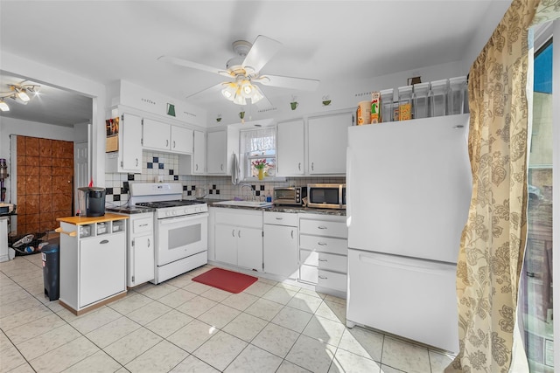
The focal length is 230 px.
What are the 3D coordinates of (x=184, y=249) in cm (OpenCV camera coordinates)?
(-128, 84, 311)

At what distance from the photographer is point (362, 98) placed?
9.20 ft

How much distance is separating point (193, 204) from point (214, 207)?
304 mm

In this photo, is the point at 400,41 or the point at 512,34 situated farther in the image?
the point at 400,41

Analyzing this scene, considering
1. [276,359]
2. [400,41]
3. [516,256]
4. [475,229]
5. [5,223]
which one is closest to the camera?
[516,256]

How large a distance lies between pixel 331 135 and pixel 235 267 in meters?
2.20

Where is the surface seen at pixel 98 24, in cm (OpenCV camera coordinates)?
(-144, -129, 184)

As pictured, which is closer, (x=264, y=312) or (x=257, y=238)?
(x=264, y=312)

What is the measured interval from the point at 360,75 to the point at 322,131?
2.51ft

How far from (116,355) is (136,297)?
94 centimetres

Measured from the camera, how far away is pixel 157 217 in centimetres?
282

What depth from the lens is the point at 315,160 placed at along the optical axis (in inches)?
120

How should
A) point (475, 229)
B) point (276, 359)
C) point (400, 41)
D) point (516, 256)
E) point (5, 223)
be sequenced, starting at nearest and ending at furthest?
1. point (516, 256)
2. point (475, 229)
3. point (276, 359)
4. point (400, 41)
5. point (5, 223)

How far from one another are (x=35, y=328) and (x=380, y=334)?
2928mm

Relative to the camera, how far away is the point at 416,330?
5.78 ft

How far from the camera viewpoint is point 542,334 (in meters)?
1.17

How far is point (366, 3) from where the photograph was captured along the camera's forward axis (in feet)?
5.28

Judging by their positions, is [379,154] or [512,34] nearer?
[512,34]

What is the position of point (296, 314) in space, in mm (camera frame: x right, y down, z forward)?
(156, 1235, 2248)

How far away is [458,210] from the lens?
1.61 meters

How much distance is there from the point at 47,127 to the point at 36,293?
3957 mm

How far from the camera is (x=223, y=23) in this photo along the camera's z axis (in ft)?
5.87

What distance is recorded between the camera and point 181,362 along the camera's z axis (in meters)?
1.63
